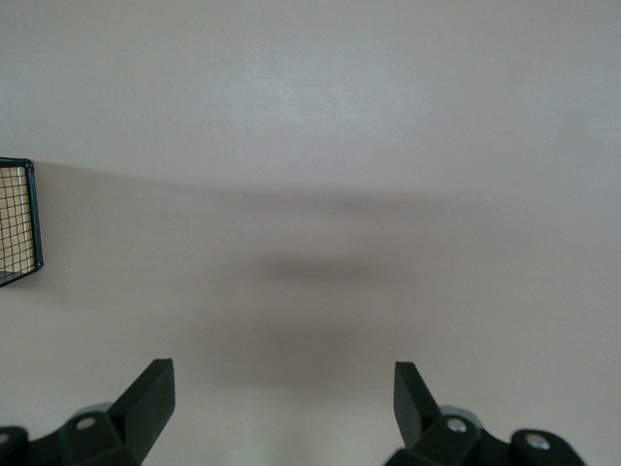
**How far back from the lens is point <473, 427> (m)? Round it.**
around 0.10 meters

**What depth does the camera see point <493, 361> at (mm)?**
around 581 millimeters

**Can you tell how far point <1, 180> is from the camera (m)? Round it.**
around 0.48 meters

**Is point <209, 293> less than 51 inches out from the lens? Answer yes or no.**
yes

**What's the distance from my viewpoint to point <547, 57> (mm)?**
around 480 millimeters

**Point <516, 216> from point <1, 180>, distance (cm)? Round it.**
around 69 centimeters

